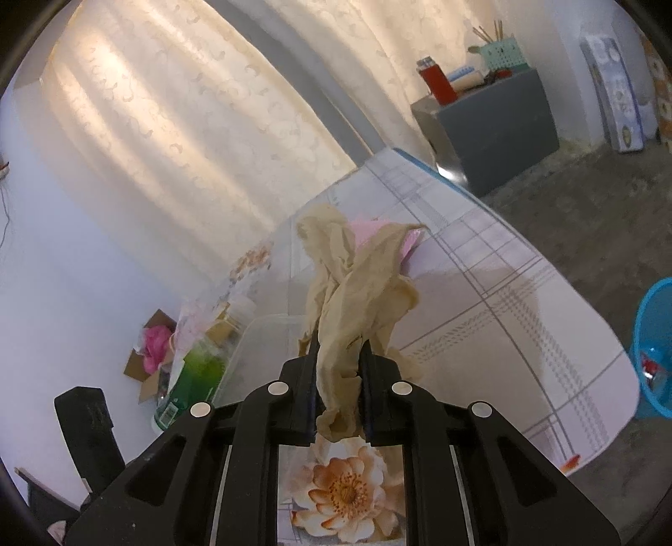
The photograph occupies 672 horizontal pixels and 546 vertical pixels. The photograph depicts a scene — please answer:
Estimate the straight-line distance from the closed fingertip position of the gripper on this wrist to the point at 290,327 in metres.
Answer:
0.166

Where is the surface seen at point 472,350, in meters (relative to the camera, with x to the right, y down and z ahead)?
(0.081, 0.043, 0.145)

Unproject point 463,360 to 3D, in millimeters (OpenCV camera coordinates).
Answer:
(74, 49, 144)

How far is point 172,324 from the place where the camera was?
1170 millimetres

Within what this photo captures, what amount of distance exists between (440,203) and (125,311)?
160.2 centimetres

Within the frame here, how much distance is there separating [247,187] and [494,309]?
3.565ft

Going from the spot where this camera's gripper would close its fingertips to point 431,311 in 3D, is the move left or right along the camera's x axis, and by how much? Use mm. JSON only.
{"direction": "right", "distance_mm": 63}

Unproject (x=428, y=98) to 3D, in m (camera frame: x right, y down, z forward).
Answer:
(0.348, -0.757, 0.838)

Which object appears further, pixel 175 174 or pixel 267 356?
pixel 175 174

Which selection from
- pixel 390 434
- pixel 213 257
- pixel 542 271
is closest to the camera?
pixel 390 434

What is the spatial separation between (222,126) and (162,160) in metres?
0.345

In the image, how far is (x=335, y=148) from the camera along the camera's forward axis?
3.185 ft

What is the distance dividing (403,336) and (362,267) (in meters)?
0.109

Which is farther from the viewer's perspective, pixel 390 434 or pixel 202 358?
pixel 202 358

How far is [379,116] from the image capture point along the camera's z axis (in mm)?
827

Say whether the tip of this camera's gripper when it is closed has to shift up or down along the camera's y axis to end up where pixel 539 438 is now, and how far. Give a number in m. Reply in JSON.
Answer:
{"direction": "down", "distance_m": 0.044}

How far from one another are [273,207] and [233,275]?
60.6 centimetres

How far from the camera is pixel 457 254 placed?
0.202 m

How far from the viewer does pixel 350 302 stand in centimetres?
8.9

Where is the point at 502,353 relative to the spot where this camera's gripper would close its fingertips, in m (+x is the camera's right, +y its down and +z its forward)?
(0.093, 0.007, 0.001)

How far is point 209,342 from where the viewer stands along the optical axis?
0.919ft

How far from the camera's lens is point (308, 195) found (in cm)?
104.9

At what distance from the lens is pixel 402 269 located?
231mm

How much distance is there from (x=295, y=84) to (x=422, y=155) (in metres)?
0.583

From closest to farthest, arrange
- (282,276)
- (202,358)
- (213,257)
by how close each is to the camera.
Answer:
1. (202,358)
2. (282,276)
3. (213,257)

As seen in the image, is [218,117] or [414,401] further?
[218,117]

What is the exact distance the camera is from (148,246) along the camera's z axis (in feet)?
3.336
